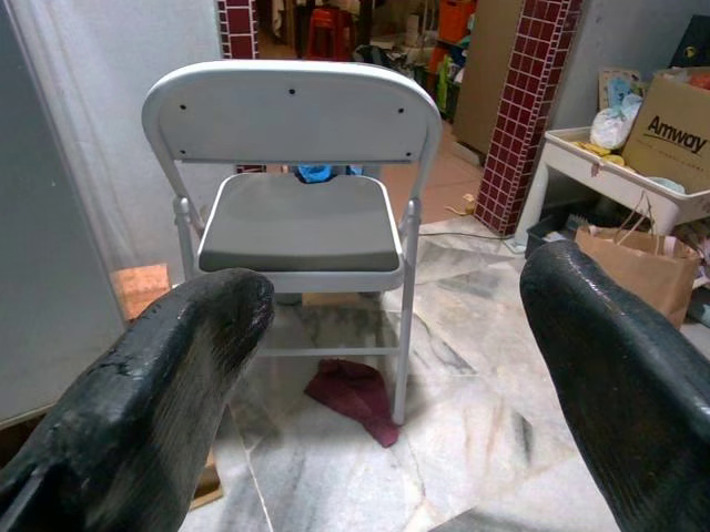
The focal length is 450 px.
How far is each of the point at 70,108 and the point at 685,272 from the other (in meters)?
1.30

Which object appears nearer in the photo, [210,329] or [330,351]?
[210,329]

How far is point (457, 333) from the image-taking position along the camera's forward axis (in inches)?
47.43

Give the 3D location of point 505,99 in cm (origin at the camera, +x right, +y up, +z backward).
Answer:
(48.7, 52.7, -145.0)

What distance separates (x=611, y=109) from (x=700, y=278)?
551 millimetres

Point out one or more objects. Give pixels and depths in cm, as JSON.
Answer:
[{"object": "white folding chair", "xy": [301, 212], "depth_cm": 91.3}]

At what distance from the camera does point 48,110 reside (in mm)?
525

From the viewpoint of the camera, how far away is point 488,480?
2.897 feet

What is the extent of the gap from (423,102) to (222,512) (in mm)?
782

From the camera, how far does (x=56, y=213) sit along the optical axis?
1.905ft

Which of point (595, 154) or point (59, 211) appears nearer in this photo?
point (59, 211)

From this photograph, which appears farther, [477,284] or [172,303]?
[477,284]

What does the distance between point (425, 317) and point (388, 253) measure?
0.48 m

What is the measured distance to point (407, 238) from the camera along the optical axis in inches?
31.85

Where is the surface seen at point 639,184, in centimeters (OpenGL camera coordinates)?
(73.5, 20.0, -115.3)

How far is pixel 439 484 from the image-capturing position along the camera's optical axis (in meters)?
0.87

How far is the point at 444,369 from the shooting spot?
110.1 cm

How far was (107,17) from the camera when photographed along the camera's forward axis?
823 mm
